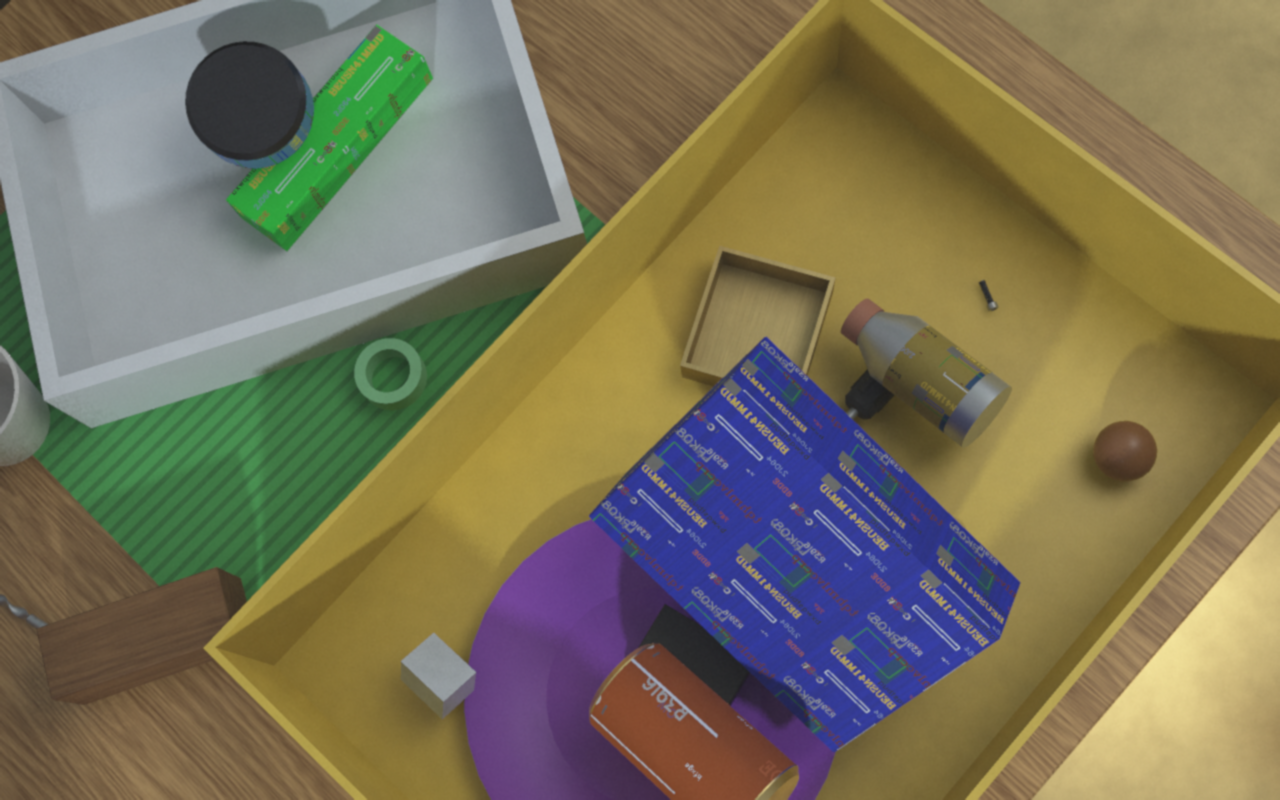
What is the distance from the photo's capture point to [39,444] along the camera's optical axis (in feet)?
3.535

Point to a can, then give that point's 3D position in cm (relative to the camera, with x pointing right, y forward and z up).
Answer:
[249,104], at (-27.3, 105.1, 20.7)

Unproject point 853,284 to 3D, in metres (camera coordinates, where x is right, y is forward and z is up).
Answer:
(0.152, 1.068, 0.082)

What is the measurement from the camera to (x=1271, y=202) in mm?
1746

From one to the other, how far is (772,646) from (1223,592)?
0.909 m

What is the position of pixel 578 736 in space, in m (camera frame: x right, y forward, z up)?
(-0.041, 0.994, -0.223)

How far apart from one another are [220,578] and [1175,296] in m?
0.666

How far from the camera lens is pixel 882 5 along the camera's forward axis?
3.264 ft

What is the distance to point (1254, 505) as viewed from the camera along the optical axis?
1009 millimetres

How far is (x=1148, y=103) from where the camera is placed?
1.790 meters

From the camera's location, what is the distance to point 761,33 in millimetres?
1129

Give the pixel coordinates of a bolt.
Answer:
(988,297)

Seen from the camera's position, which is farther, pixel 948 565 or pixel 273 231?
pixel 273 231

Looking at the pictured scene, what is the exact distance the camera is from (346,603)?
3.389 feet

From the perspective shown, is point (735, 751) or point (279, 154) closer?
point (735, 751)

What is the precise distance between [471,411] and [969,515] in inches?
13.50

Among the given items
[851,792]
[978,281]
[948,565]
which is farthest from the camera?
[978,281]

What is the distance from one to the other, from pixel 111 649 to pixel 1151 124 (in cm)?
133.7

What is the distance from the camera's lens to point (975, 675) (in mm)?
990
